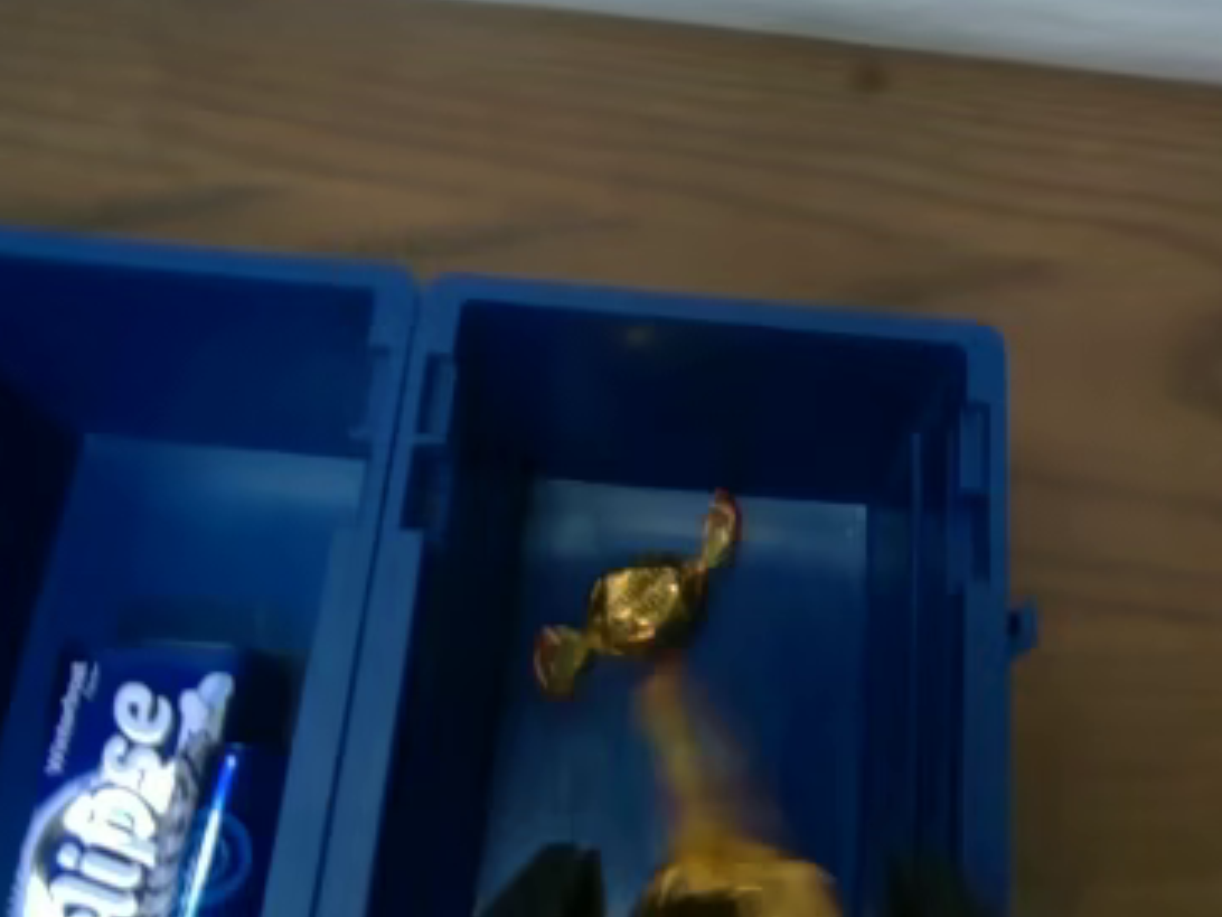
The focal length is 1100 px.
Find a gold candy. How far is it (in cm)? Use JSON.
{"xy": [646, 599], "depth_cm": 24.4}
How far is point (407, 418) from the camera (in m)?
0.179
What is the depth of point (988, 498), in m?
0.179
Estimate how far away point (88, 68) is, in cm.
28.4
